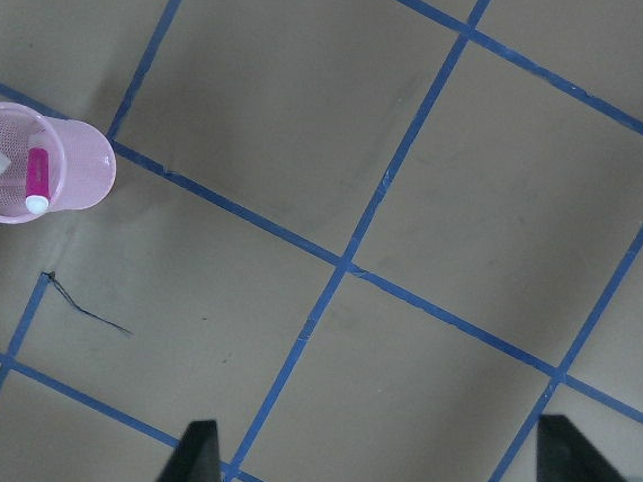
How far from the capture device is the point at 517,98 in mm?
475

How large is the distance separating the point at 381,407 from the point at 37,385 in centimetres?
34.1

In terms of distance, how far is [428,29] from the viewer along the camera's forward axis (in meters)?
0.470

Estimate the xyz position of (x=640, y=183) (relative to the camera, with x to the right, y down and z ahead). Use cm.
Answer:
(29.8, -5.4, 48.1)

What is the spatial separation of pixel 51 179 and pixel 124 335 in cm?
17.3

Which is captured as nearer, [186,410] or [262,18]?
[262,18]

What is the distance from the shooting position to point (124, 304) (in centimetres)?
51.2

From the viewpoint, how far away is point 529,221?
0.489m

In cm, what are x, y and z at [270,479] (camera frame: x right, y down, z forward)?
(-5.1, 24.1, 53.1)

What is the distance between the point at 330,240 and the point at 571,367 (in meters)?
0.267

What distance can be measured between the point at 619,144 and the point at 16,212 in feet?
1.727

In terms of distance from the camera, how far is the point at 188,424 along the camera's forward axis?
52.6 cm

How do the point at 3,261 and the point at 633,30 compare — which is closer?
the point at 633,30

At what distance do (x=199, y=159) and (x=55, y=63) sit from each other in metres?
0.156

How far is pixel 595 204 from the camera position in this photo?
0.485 metres

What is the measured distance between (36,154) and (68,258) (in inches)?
4.87

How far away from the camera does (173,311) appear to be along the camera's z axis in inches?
20.14

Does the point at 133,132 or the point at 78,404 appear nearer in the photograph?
the point at 133,132

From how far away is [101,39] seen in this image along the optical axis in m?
0.480

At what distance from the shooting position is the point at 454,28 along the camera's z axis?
469mm

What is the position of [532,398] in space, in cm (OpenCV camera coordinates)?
(20.8, 15.5, 51.1)
